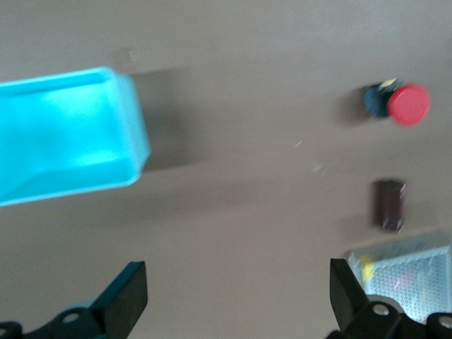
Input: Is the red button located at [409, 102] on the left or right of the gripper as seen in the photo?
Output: right
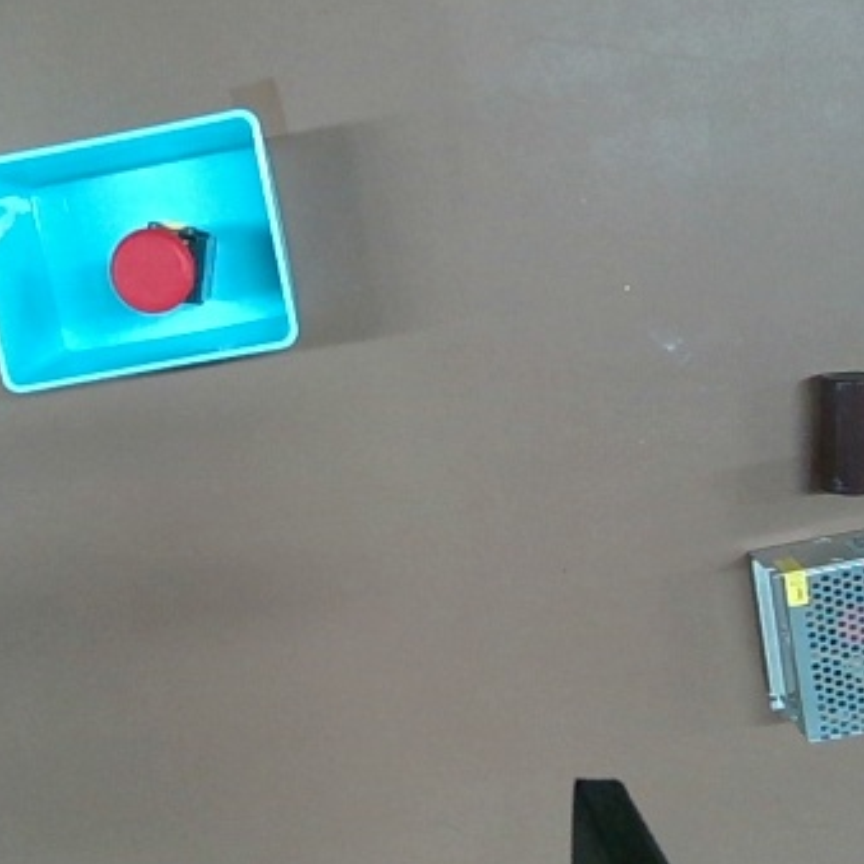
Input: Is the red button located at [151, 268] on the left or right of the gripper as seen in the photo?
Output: left
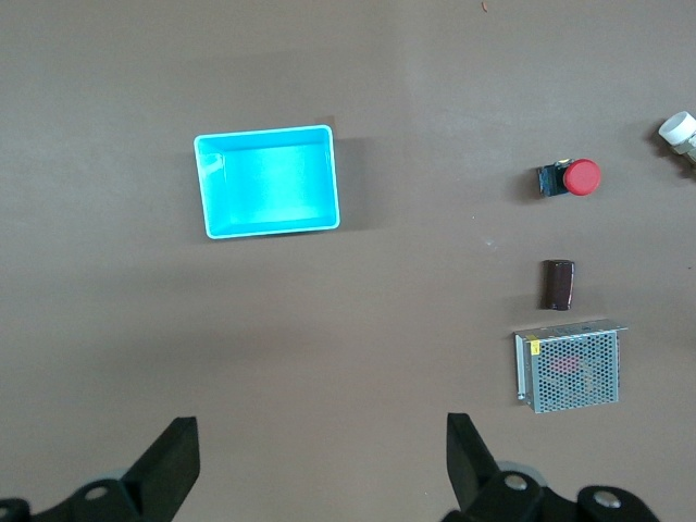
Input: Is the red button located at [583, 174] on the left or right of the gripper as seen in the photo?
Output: right
